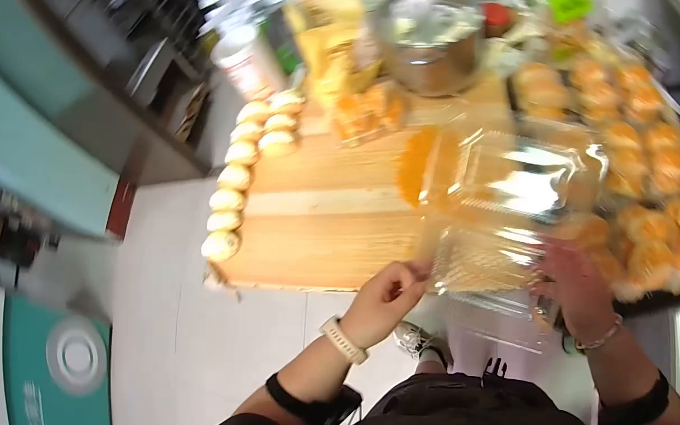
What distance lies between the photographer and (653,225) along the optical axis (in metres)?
0.412

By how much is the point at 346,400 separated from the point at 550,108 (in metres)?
0.658

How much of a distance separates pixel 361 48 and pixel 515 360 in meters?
1.189

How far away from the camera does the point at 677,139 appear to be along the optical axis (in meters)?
0.448

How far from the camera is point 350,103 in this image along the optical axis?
2.373 ft

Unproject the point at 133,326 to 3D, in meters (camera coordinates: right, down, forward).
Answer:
(-1.206, 0.633, 1.616)

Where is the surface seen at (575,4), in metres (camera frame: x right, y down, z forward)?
(0.503, -0.478, 0.529)

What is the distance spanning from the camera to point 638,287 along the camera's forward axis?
0.425 m

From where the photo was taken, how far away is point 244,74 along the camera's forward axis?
2.672ft

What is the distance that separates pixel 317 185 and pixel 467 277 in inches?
17.68

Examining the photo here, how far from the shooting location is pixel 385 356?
1.244 m

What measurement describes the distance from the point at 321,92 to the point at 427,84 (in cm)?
25.0

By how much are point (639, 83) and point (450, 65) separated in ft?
1.491

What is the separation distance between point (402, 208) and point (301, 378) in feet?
1.405

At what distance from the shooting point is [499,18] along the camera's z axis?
66.3cm

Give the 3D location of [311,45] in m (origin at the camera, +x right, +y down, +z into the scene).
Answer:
(-0.072, -0.337, 0.644)

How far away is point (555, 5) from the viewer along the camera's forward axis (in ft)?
1.769

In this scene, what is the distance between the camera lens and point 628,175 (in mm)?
488
